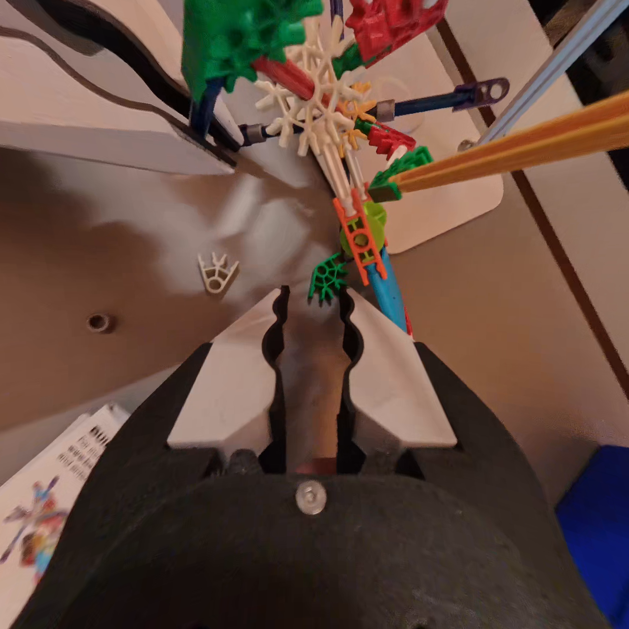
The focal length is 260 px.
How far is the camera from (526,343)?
0.723 ft

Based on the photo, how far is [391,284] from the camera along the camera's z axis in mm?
126

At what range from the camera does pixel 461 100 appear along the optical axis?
12.2 cm

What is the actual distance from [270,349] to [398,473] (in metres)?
0.056

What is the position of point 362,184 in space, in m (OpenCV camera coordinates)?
(0.020, -0.055, 0.111)

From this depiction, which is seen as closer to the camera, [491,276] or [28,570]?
[28,570]

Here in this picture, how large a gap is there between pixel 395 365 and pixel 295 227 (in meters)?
0.125

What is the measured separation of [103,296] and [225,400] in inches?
4.37

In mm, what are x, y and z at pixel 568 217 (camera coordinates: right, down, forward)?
(259, -98, 268)

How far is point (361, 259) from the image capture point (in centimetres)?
11.4

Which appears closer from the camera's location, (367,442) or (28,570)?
(367,442)

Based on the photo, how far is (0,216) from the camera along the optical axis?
0.423ft

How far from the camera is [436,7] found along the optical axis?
69 millimetres

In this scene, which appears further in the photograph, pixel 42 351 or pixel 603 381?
pixel 603 381

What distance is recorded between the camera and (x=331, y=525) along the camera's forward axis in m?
0.046

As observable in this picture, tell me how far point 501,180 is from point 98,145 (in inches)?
11.66

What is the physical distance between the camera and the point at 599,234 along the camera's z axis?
0.279 meters

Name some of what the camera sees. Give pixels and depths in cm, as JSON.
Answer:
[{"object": "loose green connector", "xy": [326, 276], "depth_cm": 17.1}, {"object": "white connector", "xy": [218, 276], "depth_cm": 15.5}]
